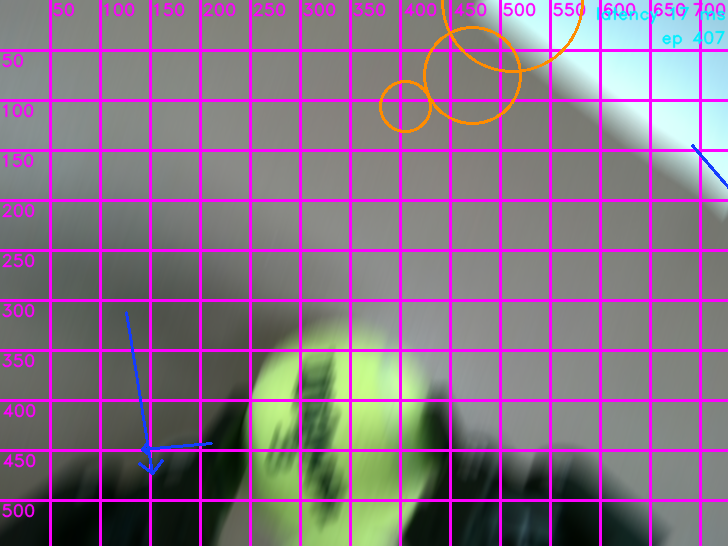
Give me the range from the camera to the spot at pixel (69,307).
170mm
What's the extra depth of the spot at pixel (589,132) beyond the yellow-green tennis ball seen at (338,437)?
87mm
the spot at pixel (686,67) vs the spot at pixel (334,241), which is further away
The spot at pixel (686,67)
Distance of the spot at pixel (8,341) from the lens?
165mm
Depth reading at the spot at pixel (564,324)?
201mm
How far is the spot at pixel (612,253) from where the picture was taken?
210mm
